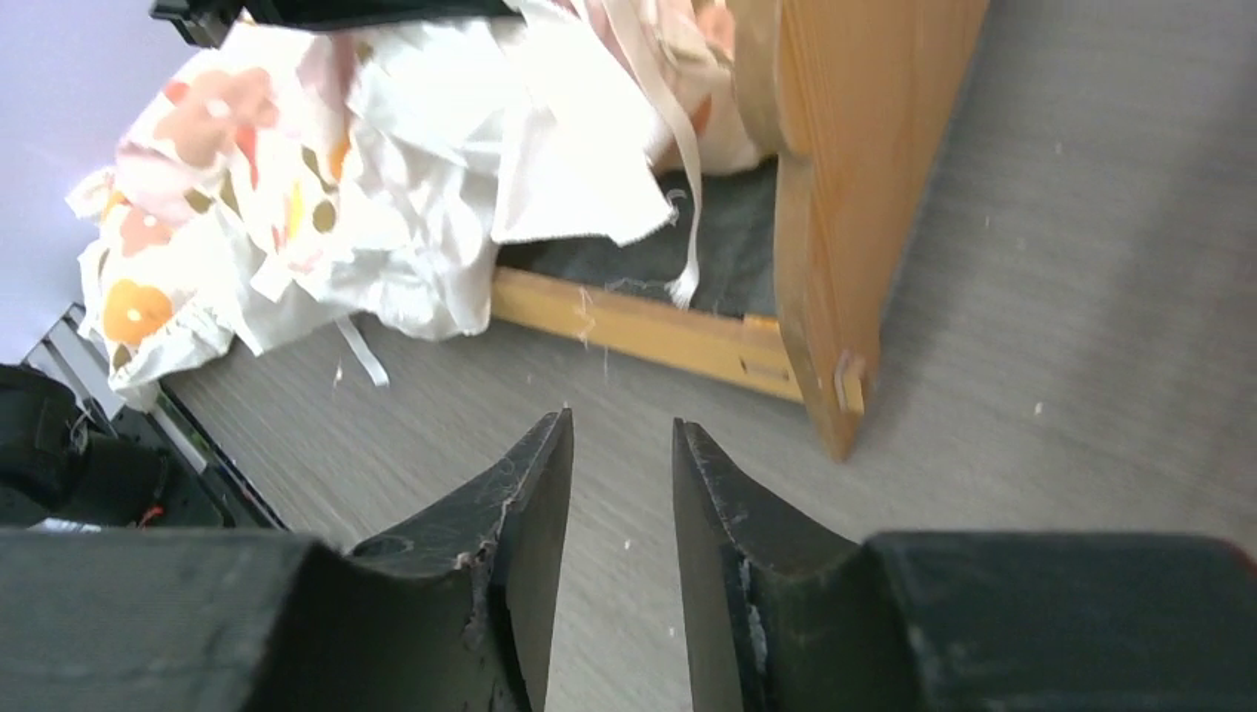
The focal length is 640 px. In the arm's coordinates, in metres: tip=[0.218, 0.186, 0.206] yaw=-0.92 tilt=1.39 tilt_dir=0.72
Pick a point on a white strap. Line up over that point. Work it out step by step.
White strap: pixel (372, 362)
Where the gripper would land: (776, 571)
Offset right in the picture ≈ -0.276 m
Offset up in the picture ≈ 0.162 m
Picture right, in the arm's axes = (cos(yaw), sin(yaw)) = (cos(-0.92), sin(-0.92)) = (0.606, -0.796)
Picture up, in the arm's axes = (-sin(yaw), cos(yaw)) = (0.796, 0.606)
Move = offset right × picture right + offset up × picture up = -0.276 × (0.606, -0.796) + 0.162 × (0.796, 0.606) = (-0.038, 0.318) m
Target = tip + move = (0.218, 0.186) + (-0.038, 0.318) = (0.180, 0.504) m
Length of the move = √((-0.038)² + 0.318²) = 0.320 m
Lined up already (within 0.02 m)? 0.320 ≥ 0.02, so no
